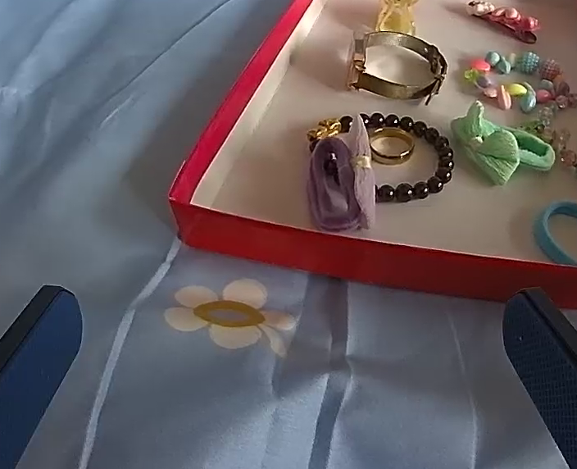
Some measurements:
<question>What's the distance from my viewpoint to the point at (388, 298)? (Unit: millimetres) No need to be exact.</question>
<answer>~192 mm</answer>
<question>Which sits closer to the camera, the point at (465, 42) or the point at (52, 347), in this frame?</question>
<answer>The point at (52, 347)</answer>
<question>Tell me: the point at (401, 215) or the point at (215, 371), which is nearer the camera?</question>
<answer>The point at (215, 371)</answer>
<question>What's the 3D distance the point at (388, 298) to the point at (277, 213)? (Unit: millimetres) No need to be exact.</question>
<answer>~63 mm</answer>
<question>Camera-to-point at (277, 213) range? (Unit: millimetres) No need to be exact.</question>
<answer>~223 mm</answer>
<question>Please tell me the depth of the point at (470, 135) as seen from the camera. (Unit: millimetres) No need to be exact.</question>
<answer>~230 mm</answer>
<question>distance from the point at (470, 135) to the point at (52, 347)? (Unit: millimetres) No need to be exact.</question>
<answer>~205 mm</answer>
